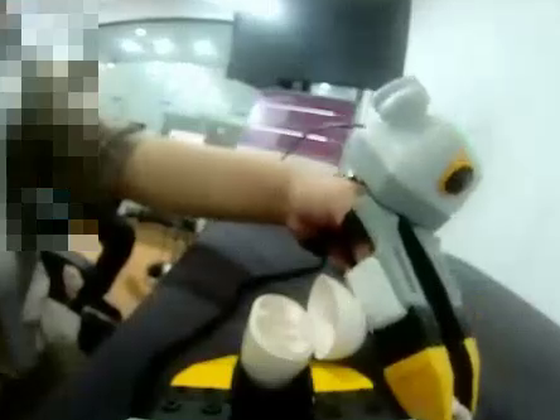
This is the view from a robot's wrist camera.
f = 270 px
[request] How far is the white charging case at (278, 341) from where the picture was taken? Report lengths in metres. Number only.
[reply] 0.094
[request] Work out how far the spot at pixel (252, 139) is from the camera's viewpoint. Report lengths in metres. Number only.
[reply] 0.875
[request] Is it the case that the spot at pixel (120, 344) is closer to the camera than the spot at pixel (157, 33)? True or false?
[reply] true
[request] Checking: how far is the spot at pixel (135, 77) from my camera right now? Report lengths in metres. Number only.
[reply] 2.357
